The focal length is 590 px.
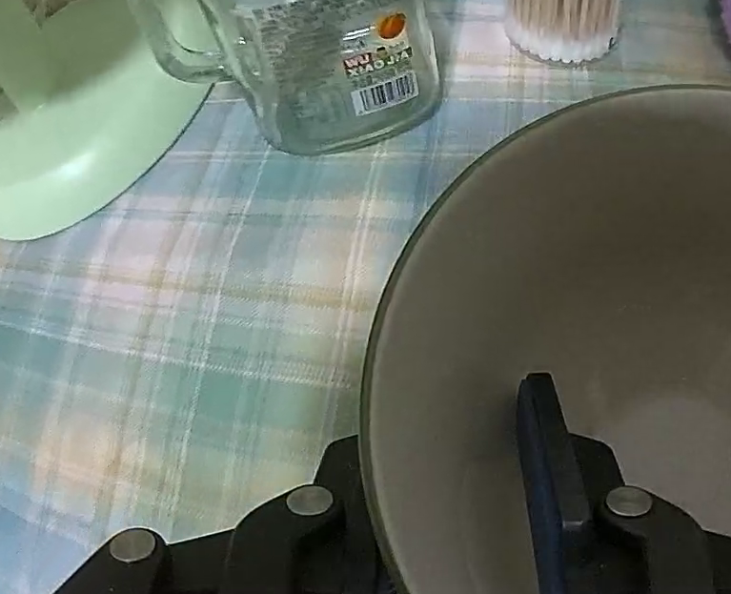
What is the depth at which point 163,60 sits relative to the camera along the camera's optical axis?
200 millimetres

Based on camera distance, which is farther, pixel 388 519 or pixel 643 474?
pixel 643 474

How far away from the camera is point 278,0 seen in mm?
155

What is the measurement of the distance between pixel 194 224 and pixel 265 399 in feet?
0.26

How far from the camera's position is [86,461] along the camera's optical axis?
193 millimetres

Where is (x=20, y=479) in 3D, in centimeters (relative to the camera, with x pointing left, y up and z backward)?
(13.9, -7.4, -19.5)

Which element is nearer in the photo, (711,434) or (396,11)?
(711,434)

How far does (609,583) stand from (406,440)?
0.04 metres

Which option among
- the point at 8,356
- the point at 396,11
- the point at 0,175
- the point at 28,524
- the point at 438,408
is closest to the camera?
the point at 438,408

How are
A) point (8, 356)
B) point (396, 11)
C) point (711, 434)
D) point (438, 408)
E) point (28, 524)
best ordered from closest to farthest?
point (438, 408), point (711, 434), point (396, 11), point (28, 524), point (8, 356)

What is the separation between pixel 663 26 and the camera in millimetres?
220

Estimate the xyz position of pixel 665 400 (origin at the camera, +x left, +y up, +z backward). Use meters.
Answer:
(-0.073, -0.027, -0.129)

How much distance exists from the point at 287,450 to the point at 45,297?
0.13 m

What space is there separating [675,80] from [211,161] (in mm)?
199

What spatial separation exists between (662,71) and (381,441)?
211mm

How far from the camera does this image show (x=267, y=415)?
0.19m

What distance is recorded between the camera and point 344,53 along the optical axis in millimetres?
175

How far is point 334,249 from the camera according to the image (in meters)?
0.21

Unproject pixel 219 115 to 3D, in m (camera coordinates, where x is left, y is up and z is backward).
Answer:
(0.068, 0.079, -0.250)

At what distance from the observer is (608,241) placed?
0.372 feet

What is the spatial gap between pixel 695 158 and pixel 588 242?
0.095 ft

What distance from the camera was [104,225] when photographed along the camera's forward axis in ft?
0.78

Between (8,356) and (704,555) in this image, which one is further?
(8,356)
